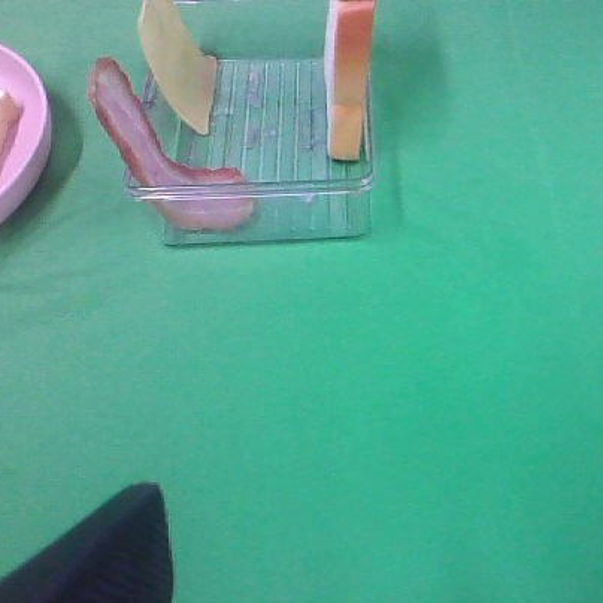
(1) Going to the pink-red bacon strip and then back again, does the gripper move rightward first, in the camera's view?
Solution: no
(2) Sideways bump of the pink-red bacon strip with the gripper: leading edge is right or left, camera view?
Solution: left
